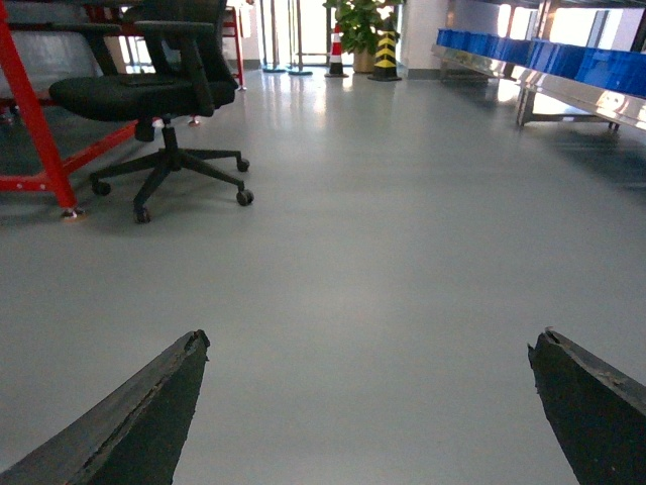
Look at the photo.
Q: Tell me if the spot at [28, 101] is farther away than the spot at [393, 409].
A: Yep.
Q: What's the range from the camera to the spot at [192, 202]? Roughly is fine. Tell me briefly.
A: 158 cm.
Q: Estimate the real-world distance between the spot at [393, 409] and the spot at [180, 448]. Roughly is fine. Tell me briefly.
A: It comes to 74 cm.
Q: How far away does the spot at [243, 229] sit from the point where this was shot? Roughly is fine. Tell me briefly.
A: I'd estimate 139 cm.
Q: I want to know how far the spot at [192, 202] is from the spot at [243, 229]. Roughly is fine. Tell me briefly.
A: They're about 33 cm apart.
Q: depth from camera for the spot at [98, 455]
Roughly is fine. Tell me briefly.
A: That's 7 cm.
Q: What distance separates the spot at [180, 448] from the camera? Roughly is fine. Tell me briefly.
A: 9 cm.
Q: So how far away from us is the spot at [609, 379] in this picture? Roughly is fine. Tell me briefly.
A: Its depth is about 8 cm.
